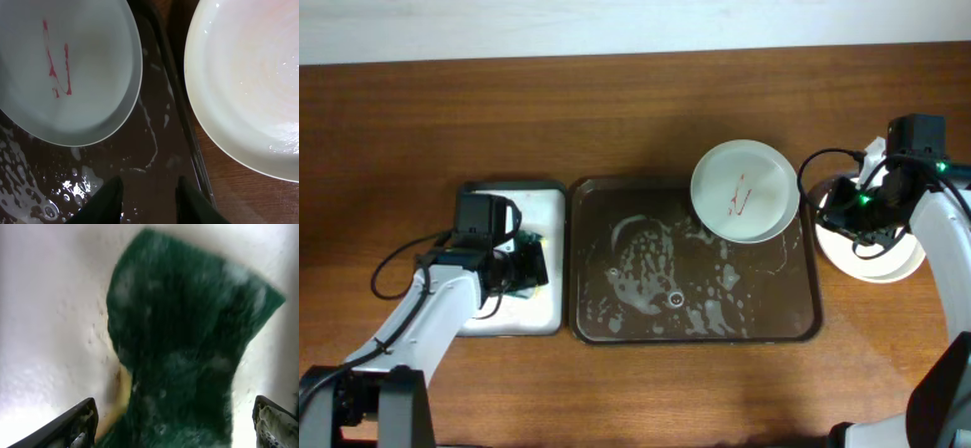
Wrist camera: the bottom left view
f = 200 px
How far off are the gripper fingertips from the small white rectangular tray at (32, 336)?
7.6 centimetres

